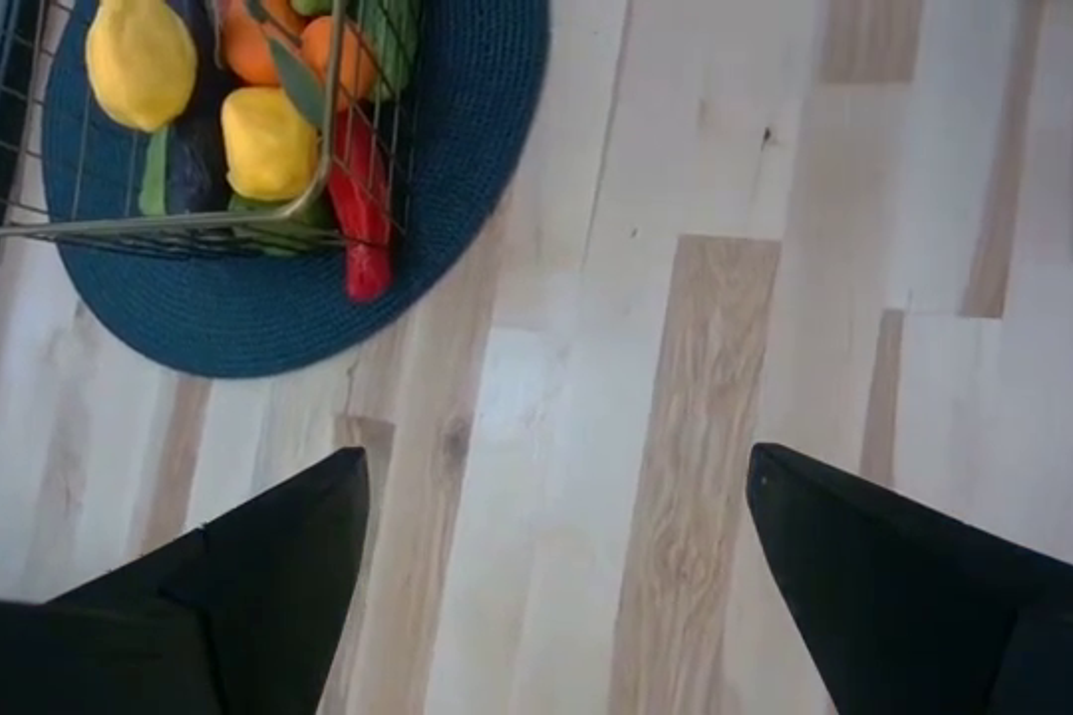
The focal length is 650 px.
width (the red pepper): 3.0 centimetres
